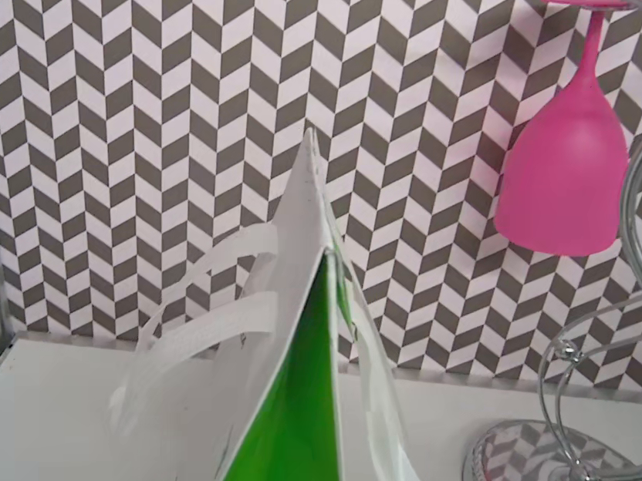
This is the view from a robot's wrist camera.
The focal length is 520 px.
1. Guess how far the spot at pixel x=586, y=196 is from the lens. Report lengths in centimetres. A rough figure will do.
43 centimetres
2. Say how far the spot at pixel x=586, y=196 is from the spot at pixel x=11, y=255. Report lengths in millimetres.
520 millimetres
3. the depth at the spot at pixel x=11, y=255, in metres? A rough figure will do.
0.49 metres
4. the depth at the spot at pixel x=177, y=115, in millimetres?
457 millimetres
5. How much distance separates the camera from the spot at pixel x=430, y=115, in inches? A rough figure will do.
19 inches
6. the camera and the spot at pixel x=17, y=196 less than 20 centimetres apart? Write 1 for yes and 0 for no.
0
